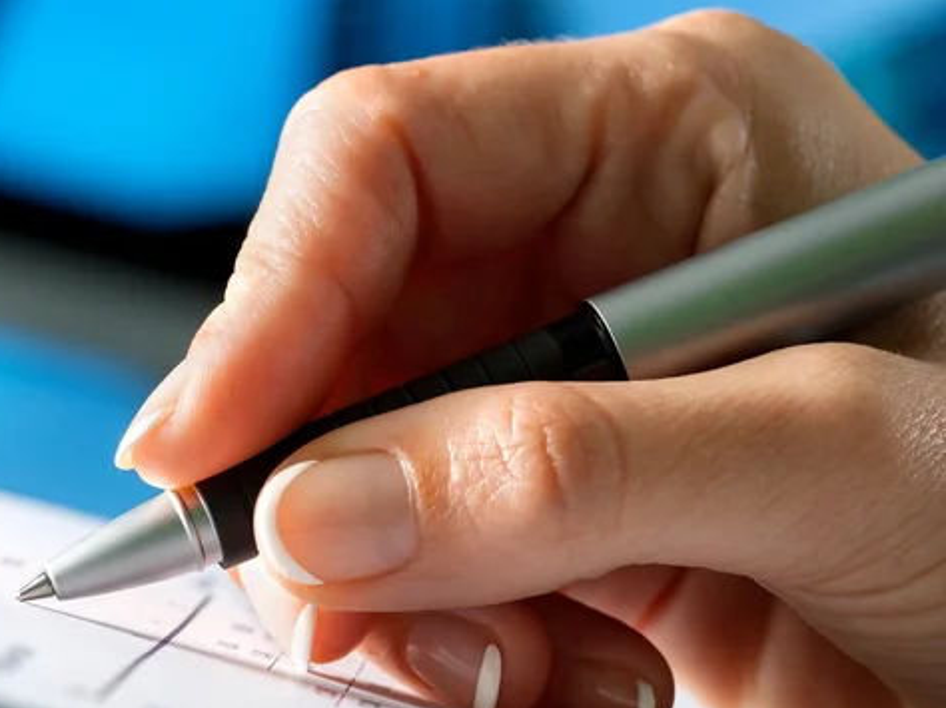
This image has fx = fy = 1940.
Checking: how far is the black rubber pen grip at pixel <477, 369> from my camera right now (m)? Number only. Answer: 0.157
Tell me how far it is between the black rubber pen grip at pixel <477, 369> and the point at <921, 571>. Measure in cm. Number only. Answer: 3.7
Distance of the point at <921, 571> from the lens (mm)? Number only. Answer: 146
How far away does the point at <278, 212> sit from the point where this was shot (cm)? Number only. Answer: 17.1
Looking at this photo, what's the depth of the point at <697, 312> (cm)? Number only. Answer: 15.7
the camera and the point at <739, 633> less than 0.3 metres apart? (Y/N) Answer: Y
